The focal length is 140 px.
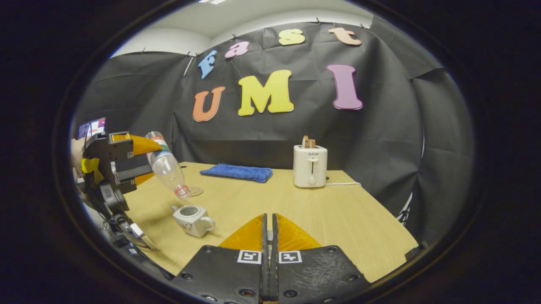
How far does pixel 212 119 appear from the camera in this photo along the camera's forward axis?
82.8 centimetres

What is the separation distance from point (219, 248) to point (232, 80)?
99.8cm

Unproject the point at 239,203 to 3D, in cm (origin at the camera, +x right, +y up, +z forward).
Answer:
(-9.3, -16.1, 36.7)

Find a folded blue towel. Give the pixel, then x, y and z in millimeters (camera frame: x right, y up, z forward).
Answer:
(237, 172), at (-159, -91, 610)

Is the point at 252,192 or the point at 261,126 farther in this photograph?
the point at 261,126

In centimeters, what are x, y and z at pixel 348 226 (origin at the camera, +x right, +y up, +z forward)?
(16.7, -17.5, 21.5)

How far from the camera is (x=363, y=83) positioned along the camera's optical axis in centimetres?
46.3

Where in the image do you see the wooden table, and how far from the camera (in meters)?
(338,211), 0.290 meters

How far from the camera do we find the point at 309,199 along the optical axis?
1.266 ft

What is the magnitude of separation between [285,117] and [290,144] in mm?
166

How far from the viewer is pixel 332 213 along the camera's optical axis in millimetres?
287

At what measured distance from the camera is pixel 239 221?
0.888ft

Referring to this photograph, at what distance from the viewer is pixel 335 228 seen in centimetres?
22.2

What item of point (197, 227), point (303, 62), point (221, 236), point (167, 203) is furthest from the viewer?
point (303, 62)

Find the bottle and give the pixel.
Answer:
(167,166)

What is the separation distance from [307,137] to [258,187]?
307 mm

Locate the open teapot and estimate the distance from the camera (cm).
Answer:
[192,219], 18.4 cm

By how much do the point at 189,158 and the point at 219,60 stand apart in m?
0.978

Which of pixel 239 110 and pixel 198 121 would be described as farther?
pixel 198 121

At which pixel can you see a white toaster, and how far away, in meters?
(310, 166), 0.452 meters

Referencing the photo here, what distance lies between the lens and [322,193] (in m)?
0.414

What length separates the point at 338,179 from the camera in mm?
534

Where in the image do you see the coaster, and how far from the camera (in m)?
(195, 191), 0.413 m
